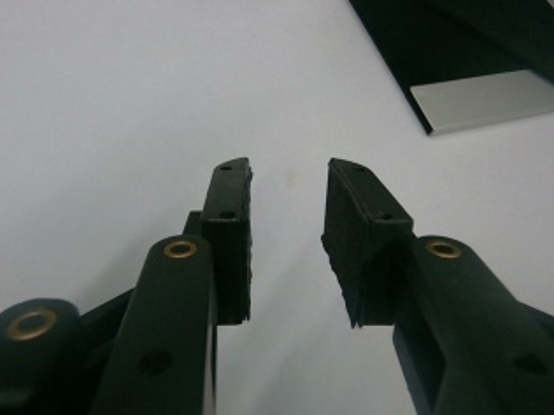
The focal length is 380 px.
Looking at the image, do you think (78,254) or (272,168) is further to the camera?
(272,168)

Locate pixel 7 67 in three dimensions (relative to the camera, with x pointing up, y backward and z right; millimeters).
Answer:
(63, -167, -122)

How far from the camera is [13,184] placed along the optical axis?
0.472 feet

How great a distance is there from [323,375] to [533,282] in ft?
0.373

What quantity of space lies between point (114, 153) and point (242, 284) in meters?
0.105

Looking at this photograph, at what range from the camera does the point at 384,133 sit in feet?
0.657

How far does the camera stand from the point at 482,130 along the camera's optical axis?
219 mm

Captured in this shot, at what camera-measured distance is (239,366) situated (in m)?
0.134

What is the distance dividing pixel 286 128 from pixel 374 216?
0.113 meters

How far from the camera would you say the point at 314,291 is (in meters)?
0.153

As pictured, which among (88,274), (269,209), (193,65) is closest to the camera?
(88,274)

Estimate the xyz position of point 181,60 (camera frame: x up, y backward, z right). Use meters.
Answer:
(0.075, -0.191, -0.049)

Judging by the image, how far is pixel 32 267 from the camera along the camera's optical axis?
13.3cm

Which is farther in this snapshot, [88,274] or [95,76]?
[95,76]

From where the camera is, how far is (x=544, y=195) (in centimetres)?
20.7

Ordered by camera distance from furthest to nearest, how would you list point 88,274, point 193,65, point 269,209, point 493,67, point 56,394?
point 493,67, point 193,65, point 269,209, point 88,274, point 56,394

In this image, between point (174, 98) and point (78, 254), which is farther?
point (174, 98)

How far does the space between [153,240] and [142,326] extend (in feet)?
0.310

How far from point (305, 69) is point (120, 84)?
0.097 meters

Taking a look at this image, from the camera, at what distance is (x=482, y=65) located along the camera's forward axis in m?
0.242

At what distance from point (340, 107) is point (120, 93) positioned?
0.110 metres

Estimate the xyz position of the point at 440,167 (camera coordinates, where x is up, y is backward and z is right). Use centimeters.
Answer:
(2.1, -19.9, 8.5)

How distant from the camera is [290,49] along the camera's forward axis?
0.696 feet
